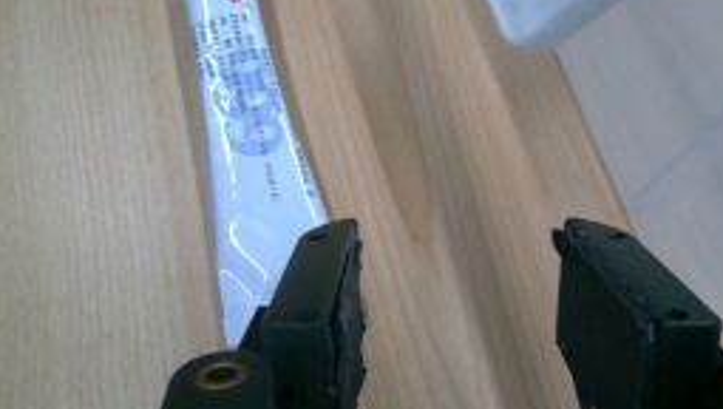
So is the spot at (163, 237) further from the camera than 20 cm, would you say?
no
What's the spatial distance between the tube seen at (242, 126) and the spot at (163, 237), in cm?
about 4 cm
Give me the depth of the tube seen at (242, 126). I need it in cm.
about 17 cm
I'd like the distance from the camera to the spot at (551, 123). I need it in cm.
about 19 cm
